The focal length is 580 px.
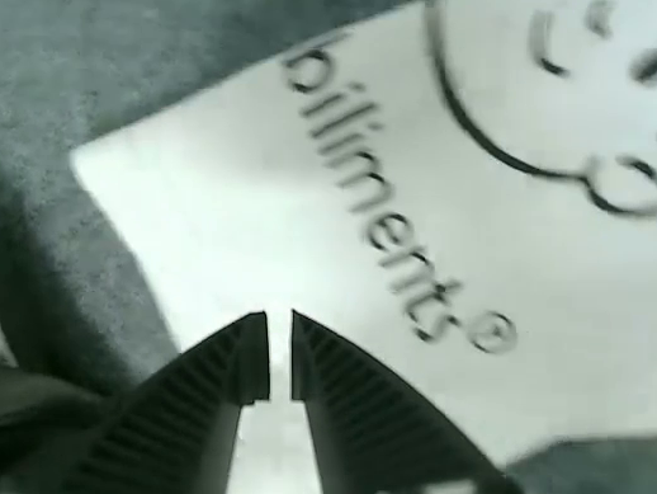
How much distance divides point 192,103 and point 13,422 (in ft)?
0.339

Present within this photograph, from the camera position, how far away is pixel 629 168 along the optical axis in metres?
0.170

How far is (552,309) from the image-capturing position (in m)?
0.182

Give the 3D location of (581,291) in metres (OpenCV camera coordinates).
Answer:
(0.076, 0.013, 0.181)

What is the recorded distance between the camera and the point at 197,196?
17.3cm

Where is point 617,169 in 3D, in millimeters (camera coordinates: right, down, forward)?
(82, -22, 170)

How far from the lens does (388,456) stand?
9.3 centimetres

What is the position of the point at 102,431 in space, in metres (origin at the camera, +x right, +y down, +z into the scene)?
(-0.037, 0.030, 0.092)

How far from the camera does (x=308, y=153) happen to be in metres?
0.169

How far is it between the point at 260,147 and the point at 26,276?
88 millimetres

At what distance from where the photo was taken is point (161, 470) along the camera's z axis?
8.8 cm

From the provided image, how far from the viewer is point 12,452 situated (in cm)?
16.2

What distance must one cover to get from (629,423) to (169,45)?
18.5 cm

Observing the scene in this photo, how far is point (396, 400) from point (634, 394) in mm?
123

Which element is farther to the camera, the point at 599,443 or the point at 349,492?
the point at 599,443

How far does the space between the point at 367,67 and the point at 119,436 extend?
0.116 m

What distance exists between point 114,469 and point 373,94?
11.8 cm

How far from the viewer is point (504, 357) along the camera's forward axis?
0.187 metres

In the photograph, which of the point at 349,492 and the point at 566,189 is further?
the point at 566,189

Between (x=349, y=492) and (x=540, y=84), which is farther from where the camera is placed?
(x=540, y=84)

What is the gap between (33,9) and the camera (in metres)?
0.161
